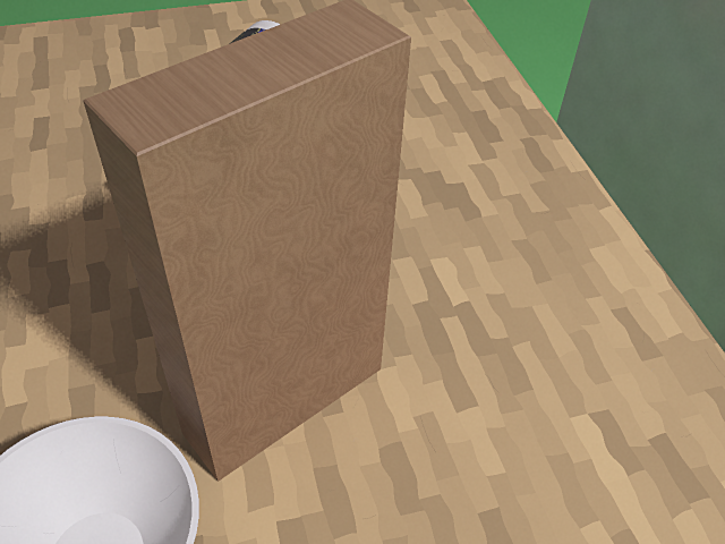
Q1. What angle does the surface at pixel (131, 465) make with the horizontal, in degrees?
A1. 53°

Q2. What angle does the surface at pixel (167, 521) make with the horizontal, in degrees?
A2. 52°

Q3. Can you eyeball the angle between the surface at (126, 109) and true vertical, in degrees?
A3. 90°

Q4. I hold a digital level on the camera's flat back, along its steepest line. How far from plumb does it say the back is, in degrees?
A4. 48°

